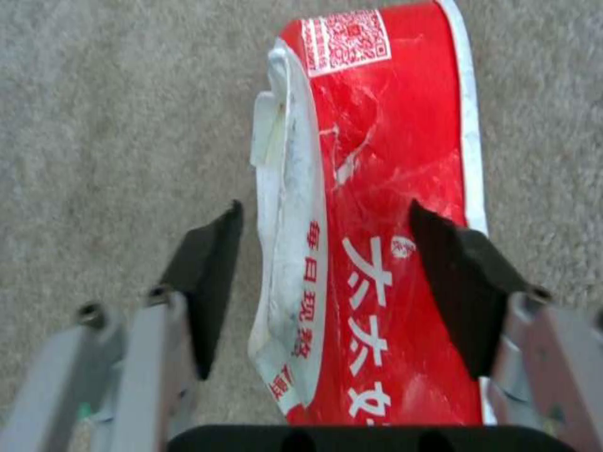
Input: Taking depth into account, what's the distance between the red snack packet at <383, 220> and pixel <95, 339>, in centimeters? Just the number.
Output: 10
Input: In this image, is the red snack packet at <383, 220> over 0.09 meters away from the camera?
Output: yes
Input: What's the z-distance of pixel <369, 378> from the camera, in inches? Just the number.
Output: 5
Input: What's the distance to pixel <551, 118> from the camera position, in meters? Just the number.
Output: 0.13
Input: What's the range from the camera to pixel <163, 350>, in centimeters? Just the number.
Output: 6
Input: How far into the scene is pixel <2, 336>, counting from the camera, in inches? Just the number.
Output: 8
